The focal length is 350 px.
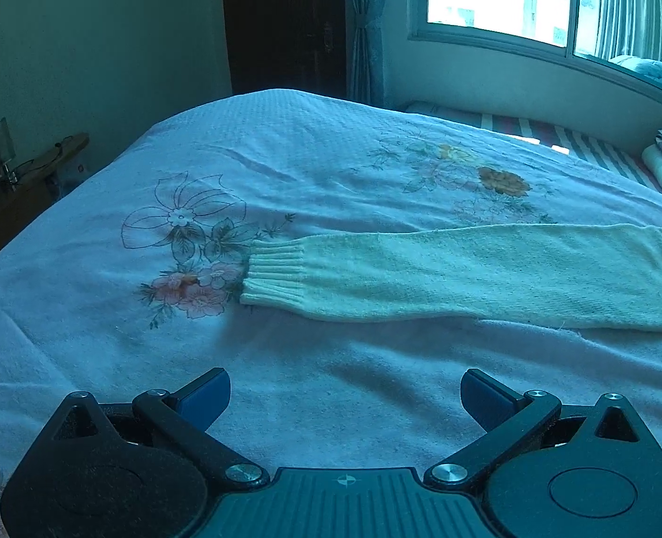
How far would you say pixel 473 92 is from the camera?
161.1cm

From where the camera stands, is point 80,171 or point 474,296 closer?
point 474,296

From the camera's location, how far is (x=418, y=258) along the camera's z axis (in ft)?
0.69

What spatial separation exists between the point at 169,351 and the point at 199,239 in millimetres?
91

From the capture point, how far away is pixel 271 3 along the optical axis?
167.2 centimetres

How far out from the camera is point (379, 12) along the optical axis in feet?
4.70

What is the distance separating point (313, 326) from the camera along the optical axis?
0.17 m

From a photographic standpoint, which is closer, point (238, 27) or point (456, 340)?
point (456, 340)

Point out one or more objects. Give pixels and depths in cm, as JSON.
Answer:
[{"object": "floral bedspread", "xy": [300, 150], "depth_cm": 34.5}, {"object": "ribbed cuff", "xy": [272, 276], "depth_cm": 20.0}, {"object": "outstretched sleeve", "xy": [440, 276], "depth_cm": 19.6}]

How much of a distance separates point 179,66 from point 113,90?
487mm

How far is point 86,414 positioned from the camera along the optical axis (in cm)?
7.3

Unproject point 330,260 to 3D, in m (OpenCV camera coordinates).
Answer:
(-0.001, -0.005, 0.211)

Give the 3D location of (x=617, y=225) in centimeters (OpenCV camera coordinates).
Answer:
(26.5, -4.6, 24.6)

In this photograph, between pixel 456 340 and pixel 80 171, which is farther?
pixel 80 171

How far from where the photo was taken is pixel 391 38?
5.230 feet

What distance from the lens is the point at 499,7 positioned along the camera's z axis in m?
1.35

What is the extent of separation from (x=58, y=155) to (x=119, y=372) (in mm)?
1533

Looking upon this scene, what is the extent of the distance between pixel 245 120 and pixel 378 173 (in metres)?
0.19
